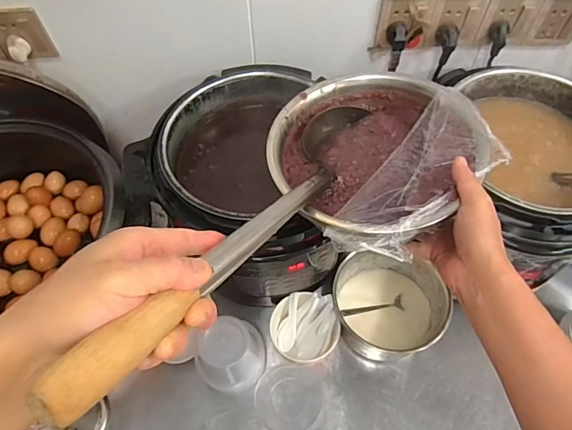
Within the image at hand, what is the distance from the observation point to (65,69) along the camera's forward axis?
32.70 inches

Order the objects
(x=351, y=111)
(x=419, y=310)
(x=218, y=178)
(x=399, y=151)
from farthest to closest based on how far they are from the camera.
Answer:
1. (x=419, y=310)
2. (x=218, y=178)
3. (x=351, y=111)
4. (x=399, y=151)

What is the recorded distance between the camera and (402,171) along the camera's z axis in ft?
1.660

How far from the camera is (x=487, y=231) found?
436 mm

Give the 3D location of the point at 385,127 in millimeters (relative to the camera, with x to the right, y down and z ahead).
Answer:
(127, -112, 571)

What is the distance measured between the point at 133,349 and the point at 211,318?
0.063 metres

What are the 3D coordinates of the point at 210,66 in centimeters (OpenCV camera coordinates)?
(-13.8, -27.1, 81.3)

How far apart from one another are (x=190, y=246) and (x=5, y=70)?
1.881 feet

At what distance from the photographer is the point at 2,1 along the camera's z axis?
709 mm

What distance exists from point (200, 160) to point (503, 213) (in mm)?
482

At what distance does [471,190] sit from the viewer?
18.03 inches

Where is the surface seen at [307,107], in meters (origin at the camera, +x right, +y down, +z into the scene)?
(0.028, -0.144, 0.593)

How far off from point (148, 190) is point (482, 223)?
1.523 ft

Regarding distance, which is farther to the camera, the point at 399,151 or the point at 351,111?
the point at 351,111

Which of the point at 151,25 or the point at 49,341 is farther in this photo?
the point at 151,25

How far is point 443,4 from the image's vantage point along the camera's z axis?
2.361 ft

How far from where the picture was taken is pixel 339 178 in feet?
1.740

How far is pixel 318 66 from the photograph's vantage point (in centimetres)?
79.1

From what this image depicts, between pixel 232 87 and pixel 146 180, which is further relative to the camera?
pixel 232 87

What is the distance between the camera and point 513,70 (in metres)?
0.756

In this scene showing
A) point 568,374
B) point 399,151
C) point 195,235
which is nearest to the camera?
point 195,235

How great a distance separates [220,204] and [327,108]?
223 millimetres

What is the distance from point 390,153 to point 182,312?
0.352m
